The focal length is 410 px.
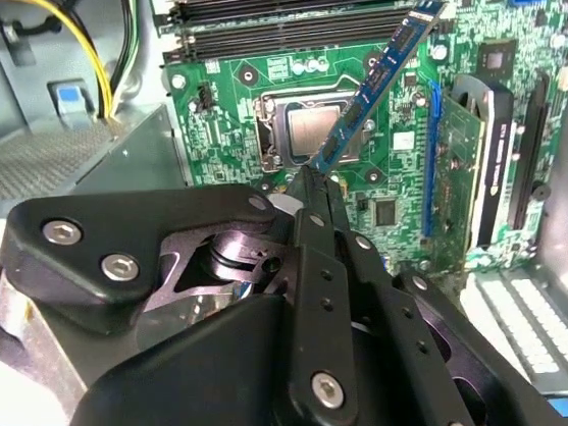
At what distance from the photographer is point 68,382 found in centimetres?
6.7

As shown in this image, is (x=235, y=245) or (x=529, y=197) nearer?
(x=235, y=245)

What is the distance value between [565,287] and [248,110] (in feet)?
0.805

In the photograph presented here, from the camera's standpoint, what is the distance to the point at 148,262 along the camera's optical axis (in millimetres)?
78

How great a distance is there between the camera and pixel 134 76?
258 mm

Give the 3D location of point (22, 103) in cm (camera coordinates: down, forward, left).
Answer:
(-7.4, 27.0, 17.6)

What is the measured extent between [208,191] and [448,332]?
0.248ft

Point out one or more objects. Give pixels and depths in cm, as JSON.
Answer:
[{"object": "square silver processor socket", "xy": [302, 131], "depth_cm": 25.7}]

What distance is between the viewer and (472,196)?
20.3 centimetres

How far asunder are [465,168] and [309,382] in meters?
0.176

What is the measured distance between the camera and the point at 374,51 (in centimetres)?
23.7

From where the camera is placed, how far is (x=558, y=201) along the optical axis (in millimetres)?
270

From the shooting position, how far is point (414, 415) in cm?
7.2

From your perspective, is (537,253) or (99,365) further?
(537,253)

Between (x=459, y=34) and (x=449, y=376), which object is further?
(x=459, y=34)

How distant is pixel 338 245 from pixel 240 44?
0.517 feet

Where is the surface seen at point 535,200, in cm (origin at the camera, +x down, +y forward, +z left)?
(-0.9, 28.1, -17.6)

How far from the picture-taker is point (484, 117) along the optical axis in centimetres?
19.0
